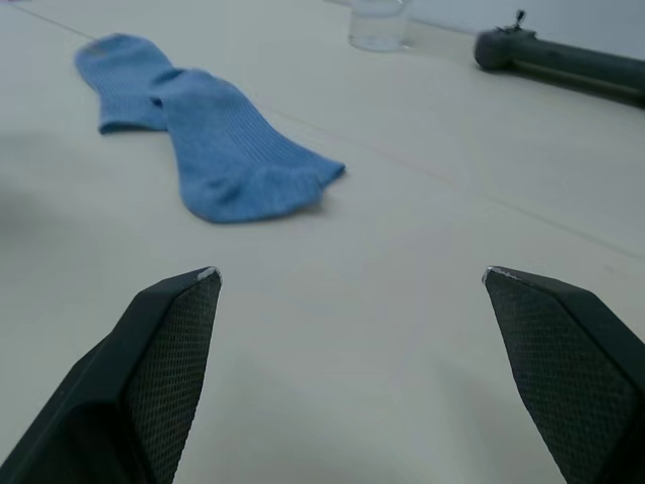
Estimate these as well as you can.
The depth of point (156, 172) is 24.2 centimeters.
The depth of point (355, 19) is 47.6 centimeters.
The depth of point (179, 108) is 28.9 centimeters.
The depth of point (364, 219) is 22.1 centimeters.
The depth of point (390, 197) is 24.0 centimeters.
